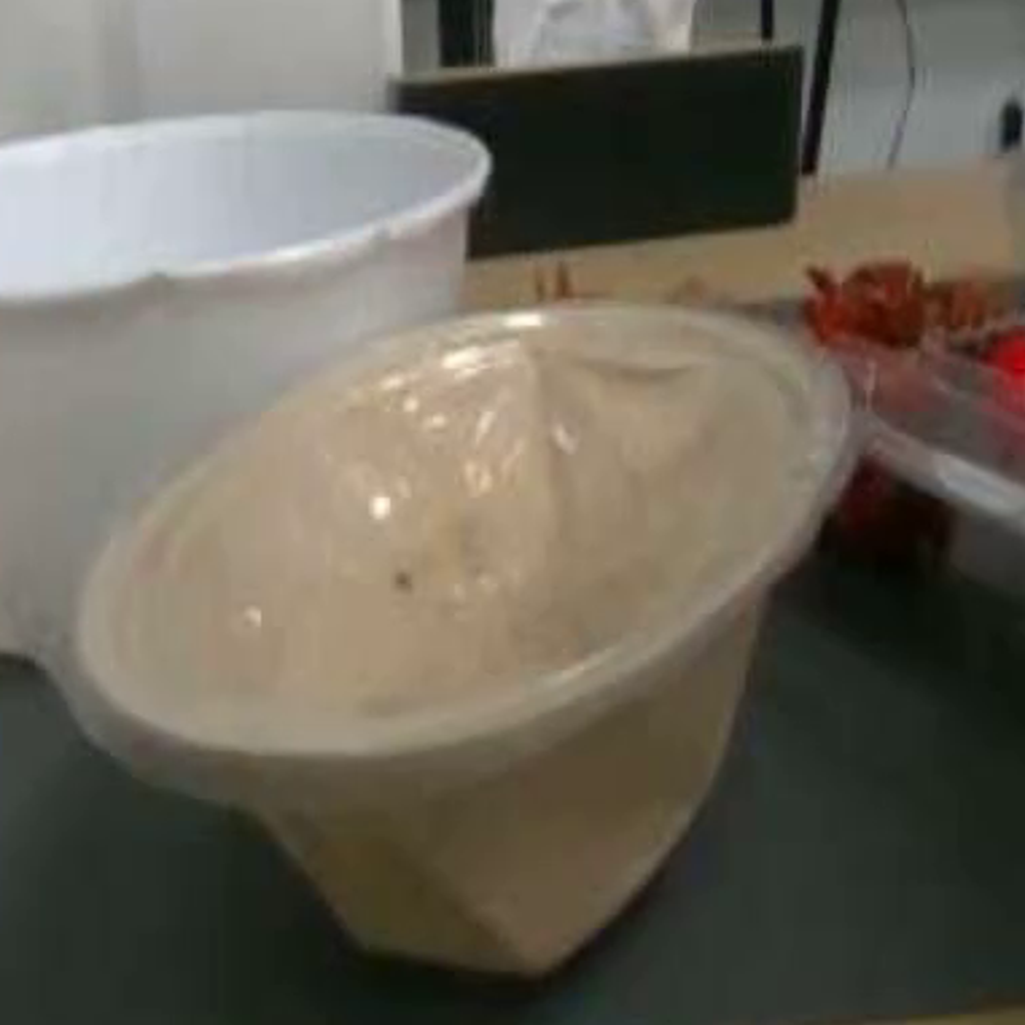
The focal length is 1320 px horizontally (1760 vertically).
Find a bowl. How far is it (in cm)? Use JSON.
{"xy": [431, 625], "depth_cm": 31.8}
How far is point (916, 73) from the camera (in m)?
2.891
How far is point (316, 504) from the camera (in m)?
0.316
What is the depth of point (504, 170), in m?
0.710
